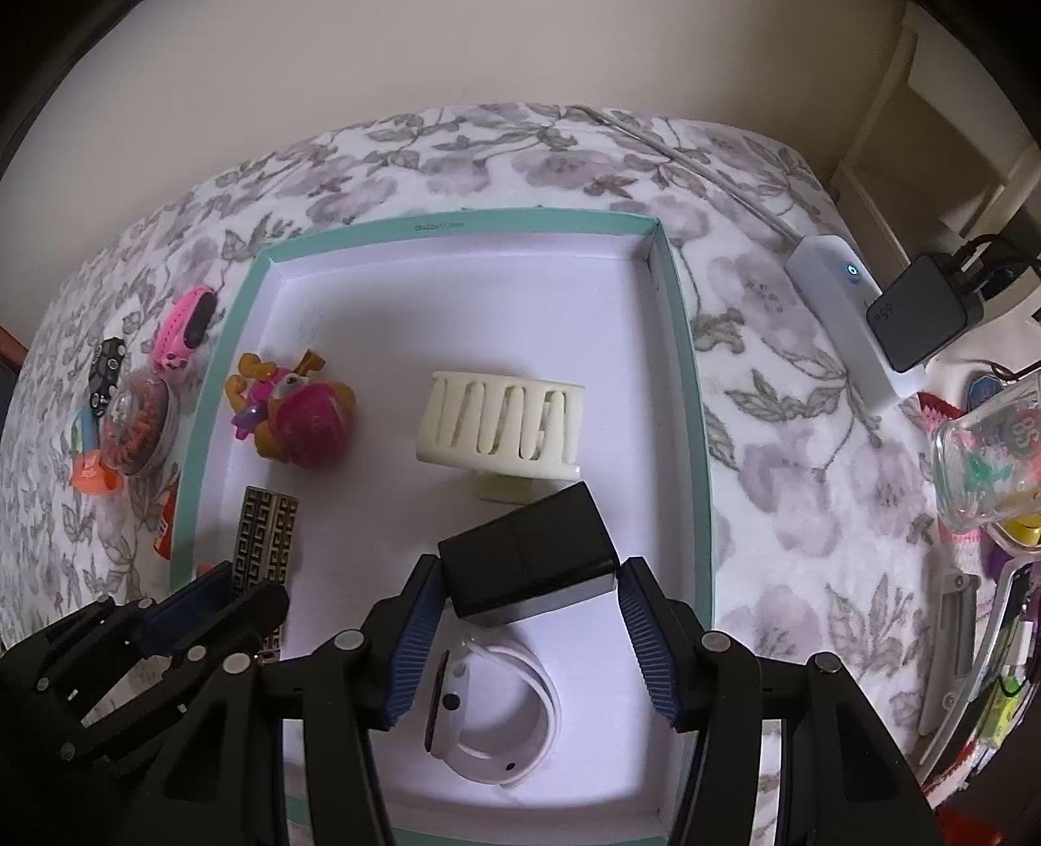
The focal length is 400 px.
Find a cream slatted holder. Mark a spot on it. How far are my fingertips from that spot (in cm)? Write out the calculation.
Where the fingertips would meet: at (531, 569), depth: about 12.9 cm
Cream slatted holder: at (501, 423), depth: about 12.2 cm
Forward = object depth - fingertip depth = 12.2 - 12.9 = -0.7 cm
Right of the fingertips: about -0.9 cm
Down from the fingertips: about -4.7 cm
Total distance = sqrt(forward^2 + right^2 + down^2) = sqrt((-0.7)^2 + (-0.9)^2 + (-4.7)^2) = 4.8 cm
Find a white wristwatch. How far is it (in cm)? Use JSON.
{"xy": [508, 710], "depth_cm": 13.9}
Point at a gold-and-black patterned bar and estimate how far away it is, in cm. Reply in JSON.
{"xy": [264, 541], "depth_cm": 13.2}
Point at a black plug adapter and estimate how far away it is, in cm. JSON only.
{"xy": [527, 560], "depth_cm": 11.2}
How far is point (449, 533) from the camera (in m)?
0.160
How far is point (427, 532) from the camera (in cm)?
16.0
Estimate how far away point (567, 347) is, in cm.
18.3
